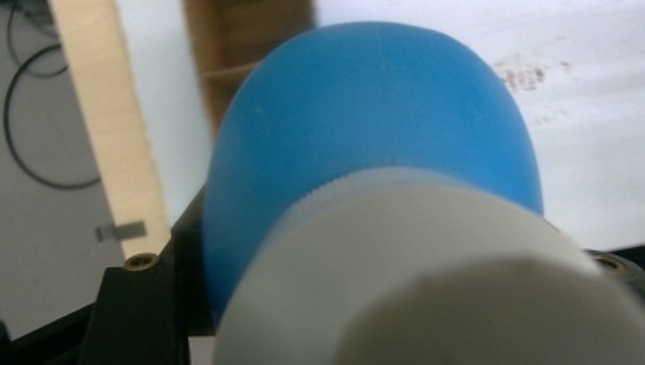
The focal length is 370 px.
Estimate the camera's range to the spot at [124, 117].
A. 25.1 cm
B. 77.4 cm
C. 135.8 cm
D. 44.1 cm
D.
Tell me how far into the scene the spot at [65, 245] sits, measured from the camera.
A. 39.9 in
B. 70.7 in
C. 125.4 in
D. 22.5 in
A.
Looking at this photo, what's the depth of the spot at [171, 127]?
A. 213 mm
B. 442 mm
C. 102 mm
B.
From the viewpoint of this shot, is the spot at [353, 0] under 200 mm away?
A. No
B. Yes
A.
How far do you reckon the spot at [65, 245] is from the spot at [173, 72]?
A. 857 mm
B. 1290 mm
A.
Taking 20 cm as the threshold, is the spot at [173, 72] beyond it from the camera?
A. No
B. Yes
B.
